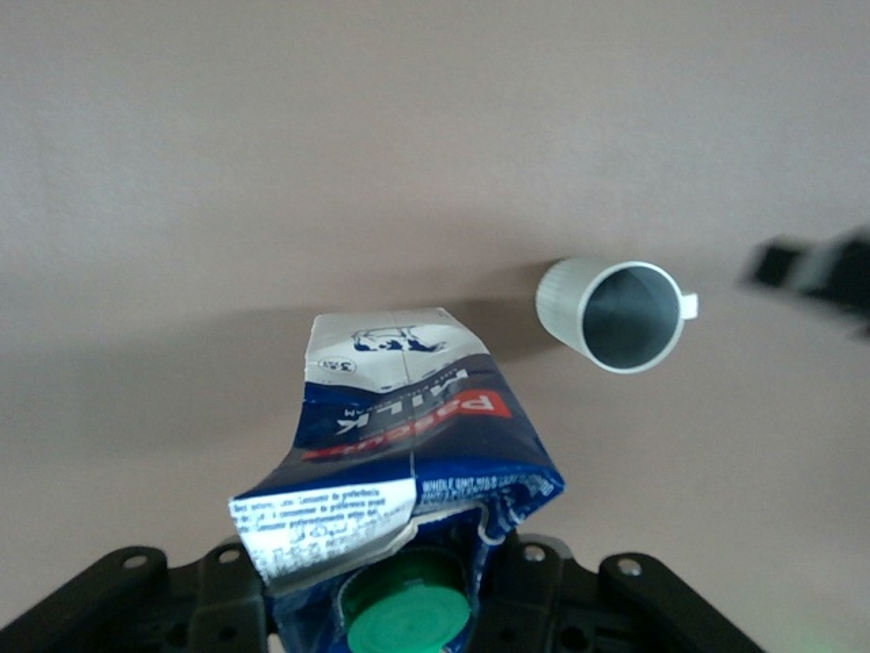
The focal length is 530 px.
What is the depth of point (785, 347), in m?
0.512
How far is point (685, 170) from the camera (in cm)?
45.7
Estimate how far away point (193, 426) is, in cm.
42.5
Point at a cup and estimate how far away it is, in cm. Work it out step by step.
Pixel: (619, 313)
Edge pixels: (551, 267), (675, 346)
Apparent span = √((675 − 551)² + (346 − 267)²) = 147 px
Actual span ≈ 11.5 cm
Depth = focal length × actual span ÷ apparent span = 530 × 11.5 ÷ 147 = 41.5 cm
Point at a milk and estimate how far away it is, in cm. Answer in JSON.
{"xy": [401, 436], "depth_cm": 12.0}
